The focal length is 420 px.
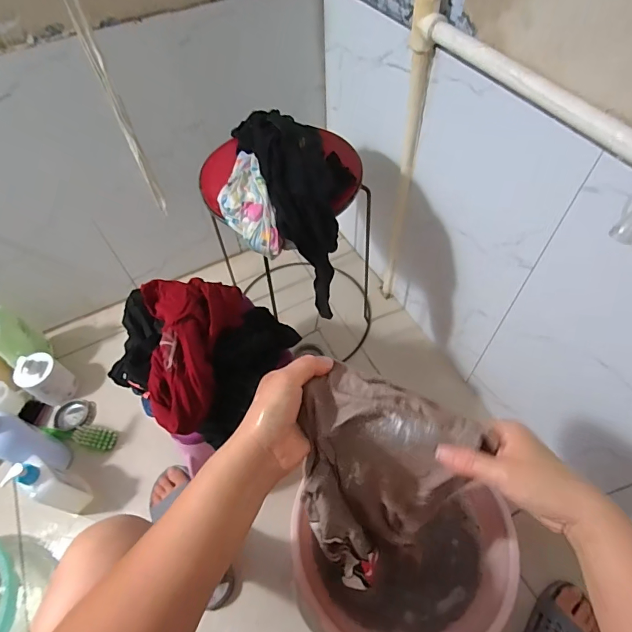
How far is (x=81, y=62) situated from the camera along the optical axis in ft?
2.454

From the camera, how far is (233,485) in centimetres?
32.9

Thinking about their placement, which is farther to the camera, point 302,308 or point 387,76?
point 302,308

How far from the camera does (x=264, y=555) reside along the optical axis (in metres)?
0.800

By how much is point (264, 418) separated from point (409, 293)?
773 millimetres

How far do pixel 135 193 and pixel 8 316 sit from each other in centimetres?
39.8

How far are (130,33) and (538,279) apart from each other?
796 millimetres

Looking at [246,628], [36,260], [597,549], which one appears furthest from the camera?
[36,260]

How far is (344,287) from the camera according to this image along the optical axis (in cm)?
115.1

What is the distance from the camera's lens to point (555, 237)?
0.569m

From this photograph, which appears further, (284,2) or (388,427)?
(284,2)

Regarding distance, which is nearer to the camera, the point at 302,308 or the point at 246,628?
the point at 246,628

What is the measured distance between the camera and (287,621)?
75.5cm

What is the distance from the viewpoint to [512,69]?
501 millimetres

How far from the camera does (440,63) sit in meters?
0.628

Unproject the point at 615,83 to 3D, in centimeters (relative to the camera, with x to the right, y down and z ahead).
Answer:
(31.2, -24.2, 43.3)

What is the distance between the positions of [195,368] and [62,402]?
0.664 m

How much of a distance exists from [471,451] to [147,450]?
77.3 centimetres

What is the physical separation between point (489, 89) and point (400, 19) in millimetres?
239

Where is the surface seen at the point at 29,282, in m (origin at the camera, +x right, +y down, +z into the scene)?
(-0.697, -0.081, 1.012)

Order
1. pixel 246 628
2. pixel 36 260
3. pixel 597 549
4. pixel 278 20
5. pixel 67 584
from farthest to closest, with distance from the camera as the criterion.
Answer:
pixel 36 260 → pixel 278 20 → pixel 246 628 → pixel 67 584 → pixel 597 549

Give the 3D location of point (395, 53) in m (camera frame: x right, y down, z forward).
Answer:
(0.139, -0.461, 0.730)

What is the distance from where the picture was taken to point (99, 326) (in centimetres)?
112.2
